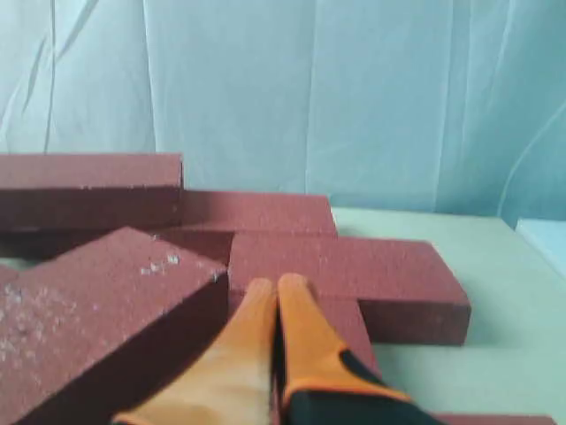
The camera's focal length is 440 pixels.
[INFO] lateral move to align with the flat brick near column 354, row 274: 7.5 centimetres right.
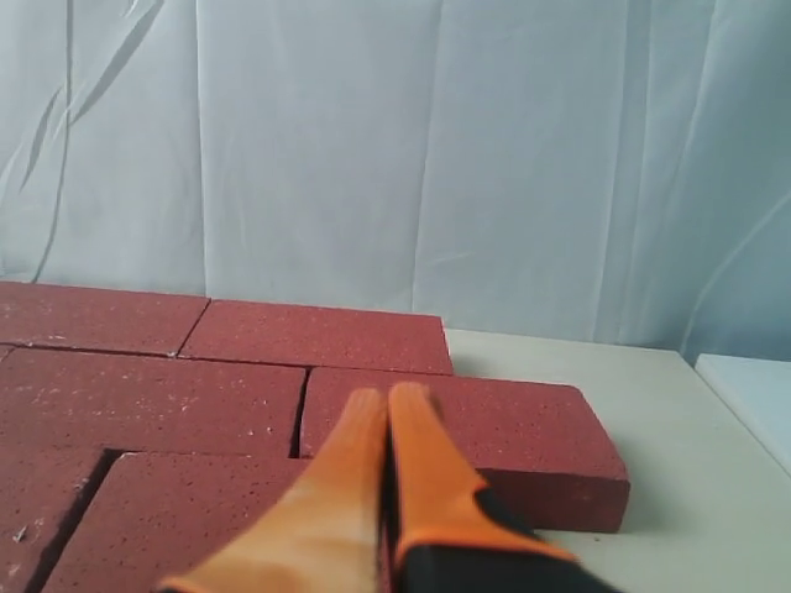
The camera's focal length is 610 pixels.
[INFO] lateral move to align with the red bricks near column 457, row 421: 5.1 centimetres right.
